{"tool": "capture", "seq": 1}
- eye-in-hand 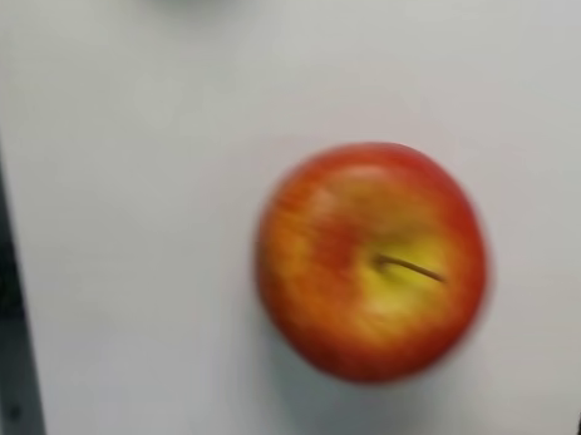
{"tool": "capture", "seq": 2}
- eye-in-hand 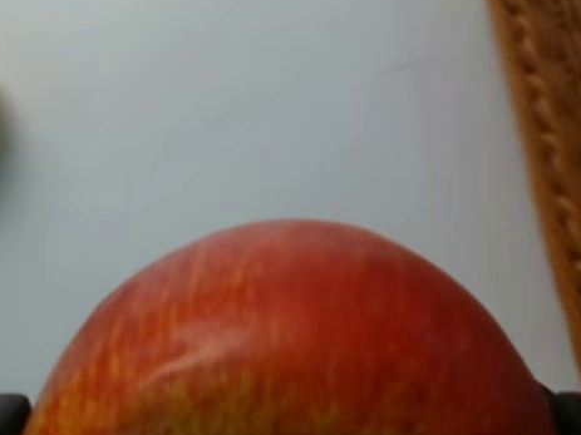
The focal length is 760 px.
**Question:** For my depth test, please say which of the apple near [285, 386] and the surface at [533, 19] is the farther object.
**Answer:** surface at [533, 19]

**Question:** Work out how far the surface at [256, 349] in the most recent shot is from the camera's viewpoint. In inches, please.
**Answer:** 3.5

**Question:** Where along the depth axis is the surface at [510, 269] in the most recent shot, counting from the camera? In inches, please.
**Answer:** 13.8

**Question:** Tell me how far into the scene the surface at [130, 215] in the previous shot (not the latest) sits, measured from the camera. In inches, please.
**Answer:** 11.8

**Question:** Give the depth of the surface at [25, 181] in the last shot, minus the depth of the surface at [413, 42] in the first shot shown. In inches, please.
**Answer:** 2.8

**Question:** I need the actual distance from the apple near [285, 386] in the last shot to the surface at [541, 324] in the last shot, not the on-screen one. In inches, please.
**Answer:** 11.3

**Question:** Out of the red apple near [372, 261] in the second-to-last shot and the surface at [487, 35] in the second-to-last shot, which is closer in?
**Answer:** red apple near [372, 261] in the second-to-last shot

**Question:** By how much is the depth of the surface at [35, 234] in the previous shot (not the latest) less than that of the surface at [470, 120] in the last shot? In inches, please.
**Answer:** 2.1

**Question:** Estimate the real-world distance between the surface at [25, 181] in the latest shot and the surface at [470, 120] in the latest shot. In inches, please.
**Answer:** 8.3

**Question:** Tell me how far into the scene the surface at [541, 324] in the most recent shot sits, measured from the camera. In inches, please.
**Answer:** 13.8

